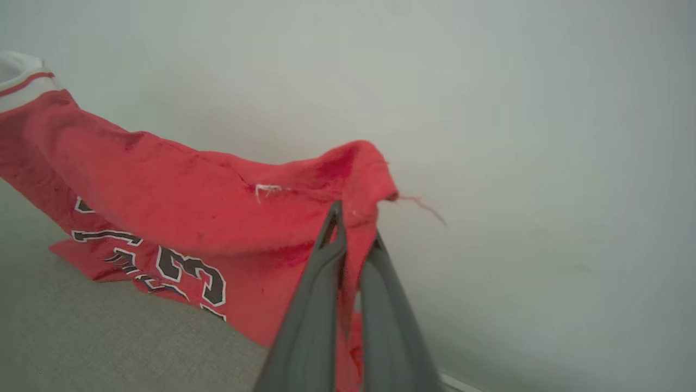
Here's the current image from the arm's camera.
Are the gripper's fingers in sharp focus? No, they're blurry.
State how much farther from the camera the point at (614,343) is than the point at (417,44). Report lengths in centimetres. 5.7 cm
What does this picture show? A dark gripper is holding up part of a red piece of fabric with black and white lettering, in front of a pale wall.
How far into the scene is the pale wall at (544,135), counting from the camera (centimetres)? 21.2 cm
camera to the point at (584,14) distance pls
Report lengths in centimetres. 16.9 cm
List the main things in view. Red cloth, gripper fingers, pale wall, grey surface
How far off is the point at (622,299) from whoever took this picture (centimetres)? 24.8 cm
